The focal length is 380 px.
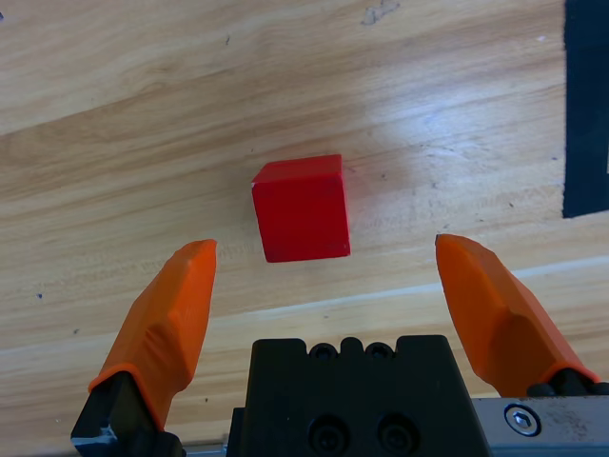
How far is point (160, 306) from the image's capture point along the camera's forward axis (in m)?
0.097

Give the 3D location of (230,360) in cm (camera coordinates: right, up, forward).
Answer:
(-5.0, -8.9, 25.8)

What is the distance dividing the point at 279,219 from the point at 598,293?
0.619 ft

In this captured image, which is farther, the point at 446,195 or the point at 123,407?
the point at 446,195

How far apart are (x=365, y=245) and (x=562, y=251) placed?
0.107 m

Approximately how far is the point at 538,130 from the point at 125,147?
213 mm

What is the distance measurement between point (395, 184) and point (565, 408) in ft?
0.462

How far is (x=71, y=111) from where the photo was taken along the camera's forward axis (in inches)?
7.84

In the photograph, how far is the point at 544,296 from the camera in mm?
215

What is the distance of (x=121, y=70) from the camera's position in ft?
0.617

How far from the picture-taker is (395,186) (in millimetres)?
198

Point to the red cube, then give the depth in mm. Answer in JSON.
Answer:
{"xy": [300, 208], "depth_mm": 163}

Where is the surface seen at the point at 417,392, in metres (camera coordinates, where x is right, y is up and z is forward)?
(0.021, -0.030, 0.068)

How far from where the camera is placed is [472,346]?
109mm

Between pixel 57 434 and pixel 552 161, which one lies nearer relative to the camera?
pixel 552 161

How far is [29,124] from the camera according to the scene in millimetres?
204

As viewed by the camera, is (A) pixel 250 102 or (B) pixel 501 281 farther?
(A) pixel 250 102

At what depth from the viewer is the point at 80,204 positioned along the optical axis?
22.1 centimetres
